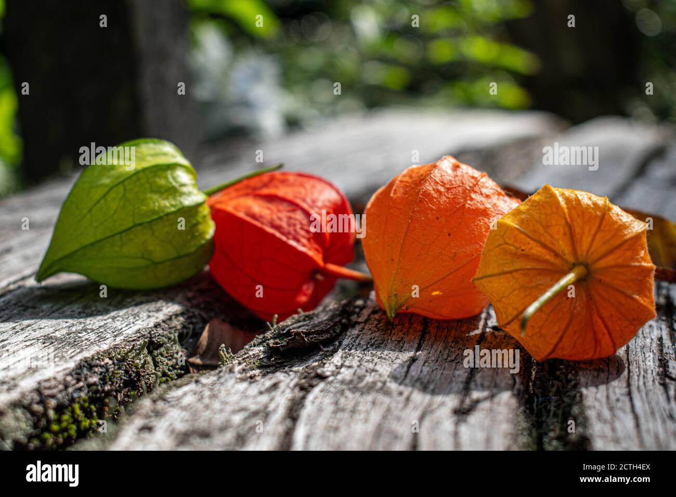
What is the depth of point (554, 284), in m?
0.253
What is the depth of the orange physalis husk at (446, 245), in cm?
27.1
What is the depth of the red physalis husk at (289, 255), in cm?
30.1
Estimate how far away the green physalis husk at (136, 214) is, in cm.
29.3
